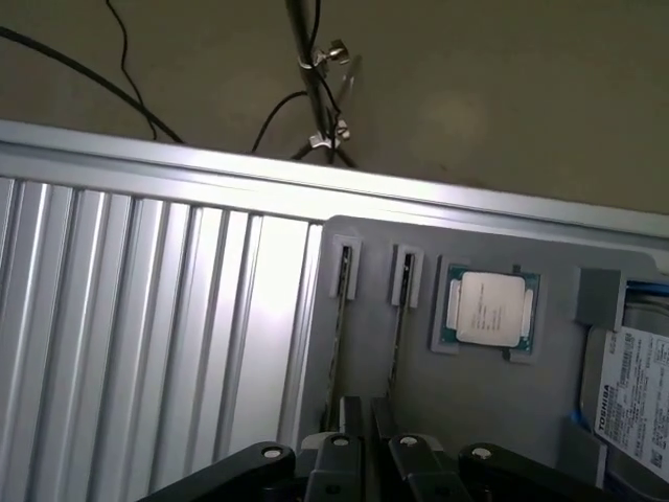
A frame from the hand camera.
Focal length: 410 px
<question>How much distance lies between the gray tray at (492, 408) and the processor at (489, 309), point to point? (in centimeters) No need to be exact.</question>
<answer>6 cm</answer>
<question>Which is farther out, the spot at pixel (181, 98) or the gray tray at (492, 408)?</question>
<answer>the spot at pixel (181, 98)</answer>
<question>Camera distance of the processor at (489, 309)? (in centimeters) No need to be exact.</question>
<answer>24 cm</answer>
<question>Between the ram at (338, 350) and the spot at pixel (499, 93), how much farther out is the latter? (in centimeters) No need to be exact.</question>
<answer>84 cm</answer>
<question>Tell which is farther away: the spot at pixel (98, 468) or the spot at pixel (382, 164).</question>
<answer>the spot at pixel (382, 164)</answer>
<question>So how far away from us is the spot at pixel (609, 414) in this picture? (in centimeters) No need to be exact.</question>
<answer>21 cm</answer>
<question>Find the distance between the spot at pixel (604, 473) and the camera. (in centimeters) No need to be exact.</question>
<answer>22 cm</answer>
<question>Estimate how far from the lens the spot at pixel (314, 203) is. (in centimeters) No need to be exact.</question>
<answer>27 cm</answer>
